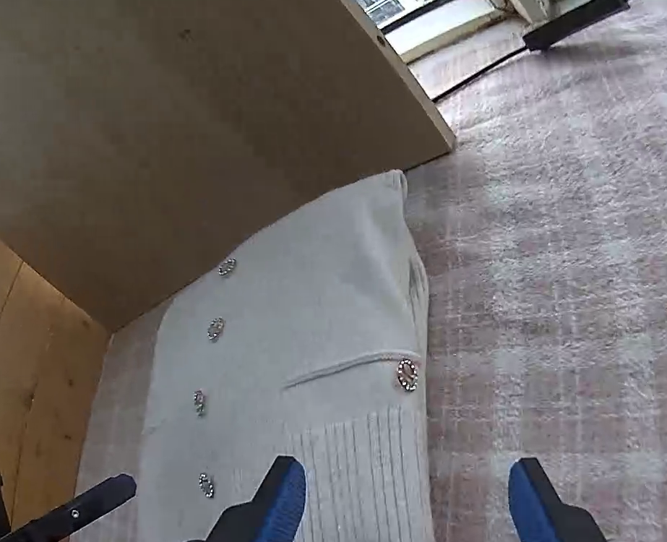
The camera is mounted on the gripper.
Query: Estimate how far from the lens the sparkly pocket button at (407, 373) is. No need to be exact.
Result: Looks like 0.14 meters.
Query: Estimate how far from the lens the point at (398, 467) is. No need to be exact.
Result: Looks like 0.13 meters.
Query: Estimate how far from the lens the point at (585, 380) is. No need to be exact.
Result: Looks like 0.10 meters.
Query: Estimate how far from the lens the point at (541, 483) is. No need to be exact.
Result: Looks like 0.08 meters.
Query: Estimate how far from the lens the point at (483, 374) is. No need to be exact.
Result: Looks like 0.13 meters.
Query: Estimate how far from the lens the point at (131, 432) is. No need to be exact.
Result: Looks like 0.32 meters.
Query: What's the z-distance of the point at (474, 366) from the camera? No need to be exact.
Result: The point at (474, 366) sits about 0.13 meters away.
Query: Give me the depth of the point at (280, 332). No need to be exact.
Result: Estimated at 0.20 meters.
